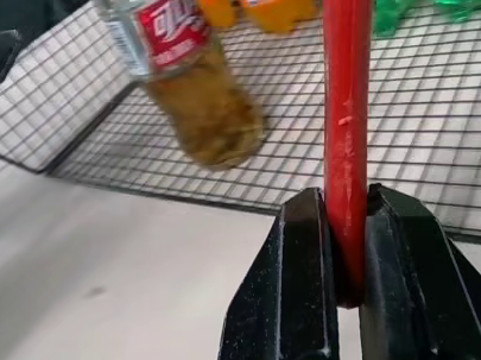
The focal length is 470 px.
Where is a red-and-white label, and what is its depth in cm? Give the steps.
Position in the image: (175, 25)
Edges: (153, 2), (186, 56)
Apparent size = √((186 - 153)² + (56 - 2)²) = 63 px
Physical size ≈ 3.2 cm
Depth = focal length × physical size / apparent size = 470 × 3.2 / 63 = 23.9 cm
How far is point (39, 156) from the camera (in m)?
0.400
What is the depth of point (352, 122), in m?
0.077
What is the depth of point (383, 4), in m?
0.315
